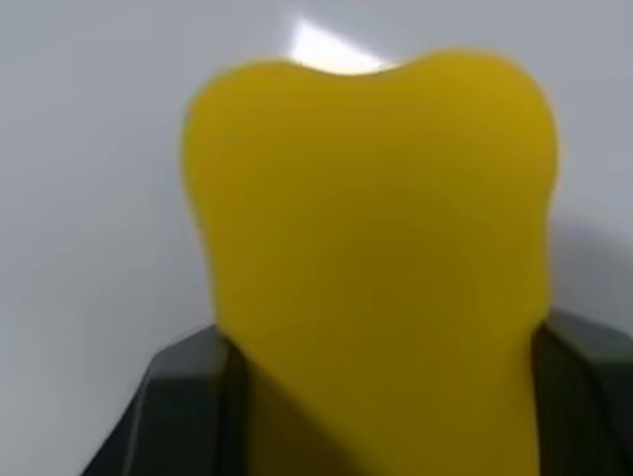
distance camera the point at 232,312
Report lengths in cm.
Around 9.1 cm.
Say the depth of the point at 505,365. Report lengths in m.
Around 0.090 m.
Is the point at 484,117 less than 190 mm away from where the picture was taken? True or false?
True.
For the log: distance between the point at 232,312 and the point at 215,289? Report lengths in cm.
Around 0.3 cm.
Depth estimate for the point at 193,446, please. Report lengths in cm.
Around 7.1 cm.
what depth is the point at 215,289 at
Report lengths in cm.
Around 9.1 cm.
